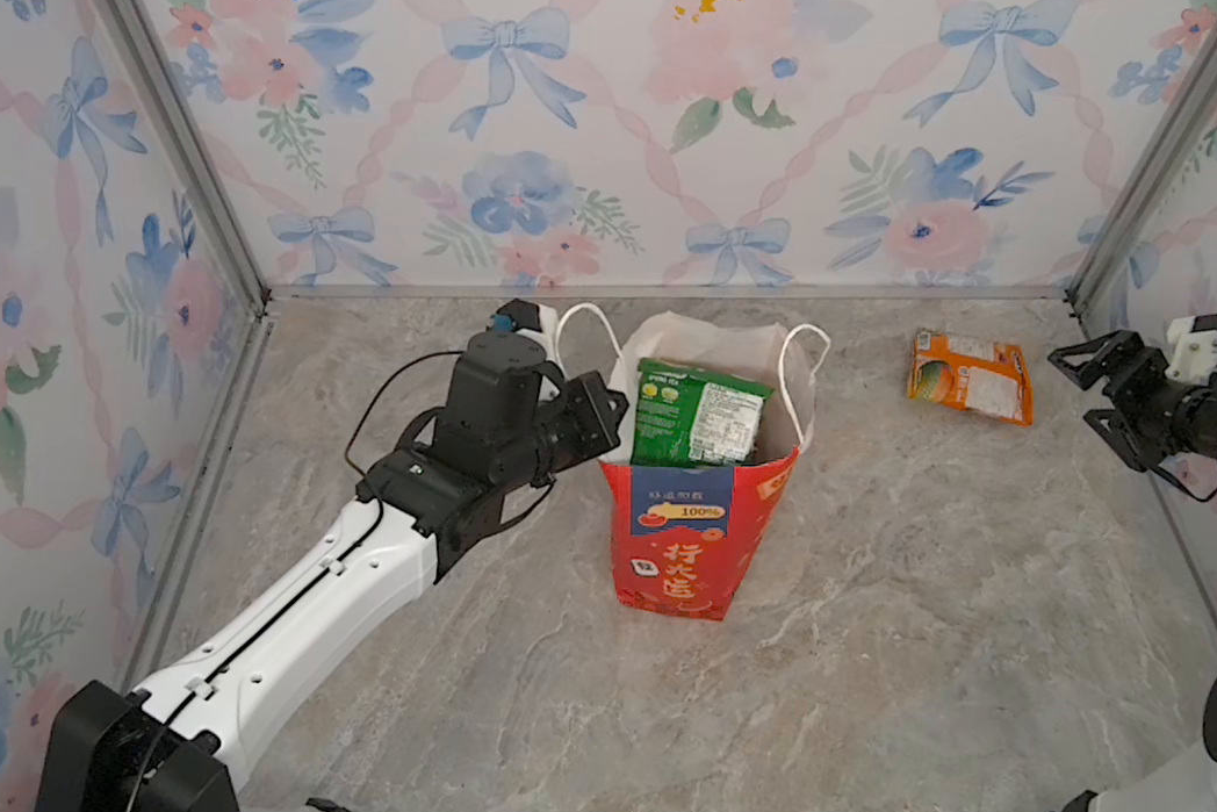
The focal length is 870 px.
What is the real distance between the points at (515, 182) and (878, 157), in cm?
47.1
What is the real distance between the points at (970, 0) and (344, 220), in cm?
81.6
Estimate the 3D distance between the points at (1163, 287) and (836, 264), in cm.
41.1
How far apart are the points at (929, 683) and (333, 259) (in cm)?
93.7
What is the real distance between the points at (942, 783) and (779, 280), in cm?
69.3
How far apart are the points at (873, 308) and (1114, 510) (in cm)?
39.3
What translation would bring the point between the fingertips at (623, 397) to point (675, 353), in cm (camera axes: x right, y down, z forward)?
5.3, -4.3, 7.9
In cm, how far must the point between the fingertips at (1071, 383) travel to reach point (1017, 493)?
19.3
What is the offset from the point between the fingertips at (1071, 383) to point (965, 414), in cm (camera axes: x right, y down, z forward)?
-2.8, 3.9, 20.2
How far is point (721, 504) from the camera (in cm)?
77.4
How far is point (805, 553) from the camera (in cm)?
97.8
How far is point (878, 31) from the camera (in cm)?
98.0
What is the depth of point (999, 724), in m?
0.860
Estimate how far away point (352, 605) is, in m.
0.503
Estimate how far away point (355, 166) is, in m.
1.115
